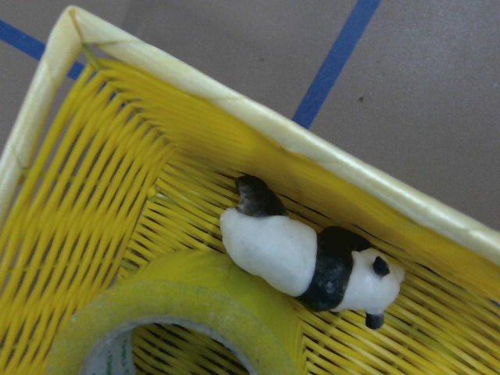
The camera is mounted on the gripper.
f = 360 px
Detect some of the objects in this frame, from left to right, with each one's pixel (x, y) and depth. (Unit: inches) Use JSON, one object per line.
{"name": "yellow wicker basket", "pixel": [119, 155], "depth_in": 6.5}
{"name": "yellow tape roll", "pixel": [205, 292], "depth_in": 5.5}
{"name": "panda figurine", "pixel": [335, 268], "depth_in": 5.6}

